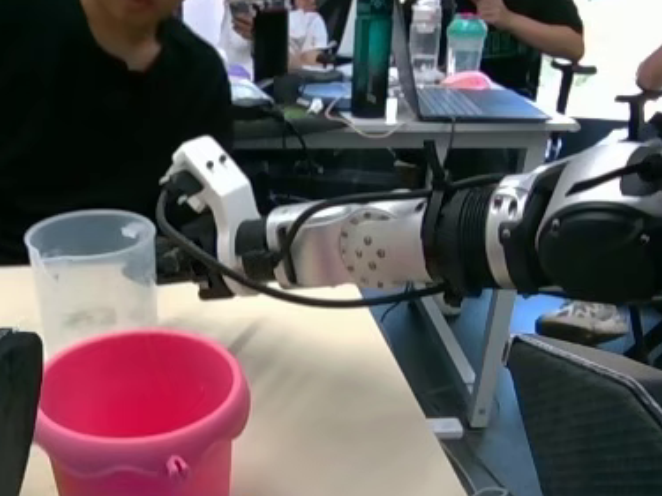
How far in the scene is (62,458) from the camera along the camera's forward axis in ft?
0.968

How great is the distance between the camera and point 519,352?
10.5 cm

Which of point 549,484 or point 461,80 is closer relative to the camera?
point 549,484

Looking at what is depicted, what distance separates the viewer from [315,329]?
0.570 m

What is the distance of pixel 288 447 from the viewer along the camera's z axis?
0.435 m

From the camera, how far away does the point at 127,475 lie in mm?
291

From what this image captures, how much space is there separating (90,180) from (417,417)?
0.619 m

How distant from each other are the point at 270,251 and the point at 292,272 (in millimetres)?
22

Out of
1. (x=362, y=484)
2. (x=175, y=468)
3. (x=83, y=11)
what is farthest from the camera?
(x=83, y=11)

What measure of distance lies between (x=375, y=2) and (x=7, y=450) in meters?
1.233

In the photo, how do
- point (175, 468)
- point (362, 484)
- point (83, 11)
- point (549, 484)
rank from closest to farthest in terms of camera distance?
1. point (549, 484)
2. point (175, 468)
3. point (362, 484)
4. point (83, 11)

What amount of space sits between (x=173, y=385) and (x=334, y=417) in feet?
0.424

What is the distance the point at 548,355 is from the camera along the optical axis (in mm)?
97

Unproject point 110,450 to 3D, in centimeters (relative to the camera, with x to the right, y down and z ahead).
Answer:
(-9.7, 8.9, 29.0)

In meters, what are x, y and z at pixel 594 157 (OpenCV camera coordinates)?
(0.137, -0.046, 0.387)

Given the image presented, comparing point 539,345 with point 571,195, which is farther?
point 571,195

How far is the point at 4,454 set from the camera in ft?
0.256

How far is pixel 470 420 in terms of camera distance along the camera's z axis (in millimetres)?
1547

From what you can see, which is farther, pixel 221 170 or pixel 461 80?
pixel 461 80

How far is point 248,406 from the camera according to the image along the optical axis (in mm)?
337

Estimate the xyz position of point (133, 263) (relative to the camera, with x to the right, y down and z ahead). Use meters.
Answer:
(-0.138, 0.011, 0.471)

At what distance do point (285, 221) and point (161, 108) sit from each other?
0.507 metres

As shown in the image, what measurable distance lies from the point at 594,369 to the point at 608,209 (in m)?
0.295
